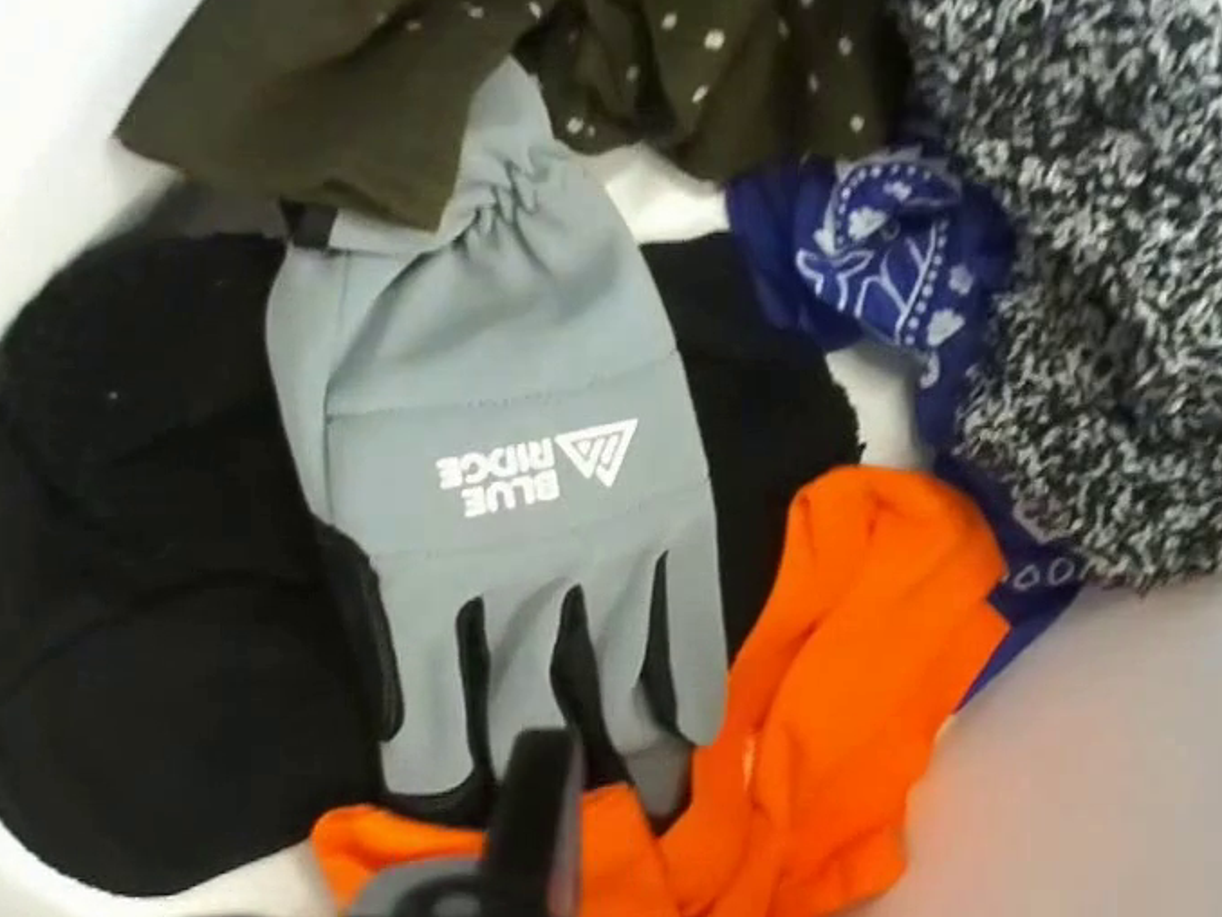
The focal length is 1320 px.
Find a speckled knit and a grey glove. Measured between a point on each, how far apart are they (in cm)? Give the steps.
Speckled knit: at (1138, 417), depth ≈ 32.7 cm
Grey glove: at (472, 345), depth ≈ 32.0 cm
Offset in the image plane ≈ 16.4 cm
Depth offset = 32.7 - 32.0 = 0.7 cm
Total distance = sqrt(offset in the image plane^2 + depth offset^2) = sqrt(16.4^2 + 0.7^2) = 16.4 cm
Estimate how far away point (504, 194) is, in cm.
32.0
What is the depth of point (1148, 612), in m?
0.369
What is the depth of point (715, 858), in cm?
35.8
